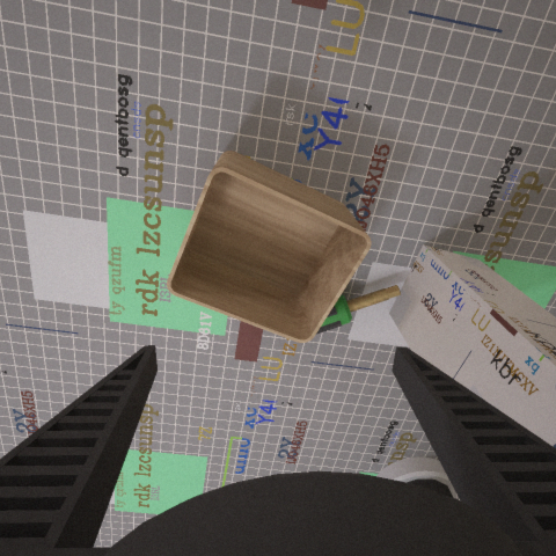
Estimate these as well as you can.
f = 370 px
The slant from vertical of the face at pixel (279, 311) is 0°.
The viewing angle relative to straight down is 27°.
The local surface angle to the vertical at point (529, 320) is 0°.
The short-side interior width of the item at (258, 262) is 8.2 cm.
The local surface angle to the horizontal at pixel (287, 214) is 0°.
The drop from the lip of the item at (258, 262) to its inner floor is 6.5 cm.
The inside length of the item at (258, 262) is 9.9 cm.
